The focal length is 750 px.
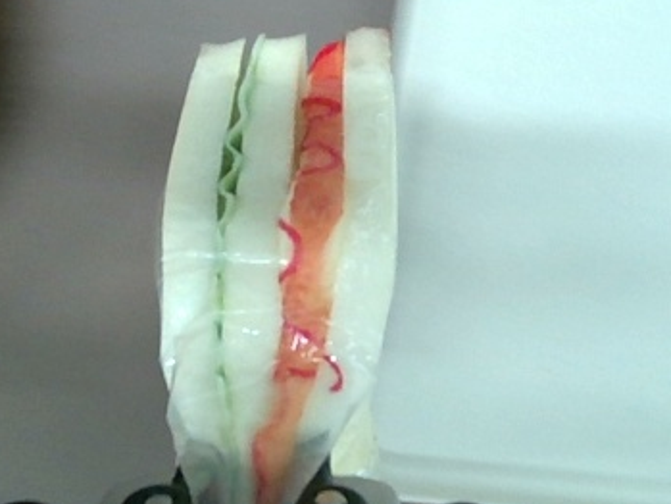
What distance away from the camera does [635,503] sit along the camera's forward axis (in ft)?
1.203

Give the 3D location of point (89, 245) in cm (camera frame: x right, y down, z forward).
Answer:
(-10.4, -0.3, 31.3)

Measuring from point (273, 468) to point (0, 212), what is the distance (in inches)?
8.82

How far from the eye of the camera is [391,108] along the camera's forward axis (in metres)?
0.157

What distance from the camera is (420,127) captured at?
0.981 ft

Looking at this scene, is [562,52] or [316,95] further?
[562,52]

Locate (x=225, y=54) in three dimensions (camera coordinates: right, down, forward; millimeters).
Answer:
(-25, -46, 170)

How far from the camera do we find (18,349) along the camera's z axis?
33.0cm

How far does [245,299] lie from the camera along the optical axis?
5.48 inches

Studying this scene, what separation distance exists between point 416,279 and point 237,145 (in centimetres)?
18.3

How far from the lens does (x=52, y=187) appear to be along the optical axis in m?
0.304

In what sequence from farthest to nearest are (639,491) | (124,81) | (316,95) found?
(639,491), (124,81), (316,95)

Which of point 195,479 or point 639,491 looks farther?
point 639,491

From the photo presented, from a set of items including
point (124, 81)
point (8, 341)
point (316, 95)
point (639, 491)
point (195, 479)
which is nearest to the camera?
point (195, 479)

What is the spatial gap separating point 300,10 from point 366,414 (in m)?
0.177

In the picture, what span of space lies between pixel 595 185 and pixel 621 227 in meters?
0.023

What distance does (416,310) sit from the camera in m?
0.329

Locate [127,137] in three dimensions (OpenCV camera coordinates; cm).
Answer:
(-8.4, -4.6, 29.7)

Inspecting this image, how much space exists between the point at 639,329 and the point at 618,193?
0.215 feet

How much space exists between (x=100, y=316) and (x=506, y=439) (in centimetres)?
19.3

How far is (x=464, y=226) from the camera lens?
0.315 metres

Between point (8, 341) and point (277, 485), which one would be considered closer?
point (277, 485)

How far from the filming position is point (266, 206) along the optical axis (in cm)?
14.6
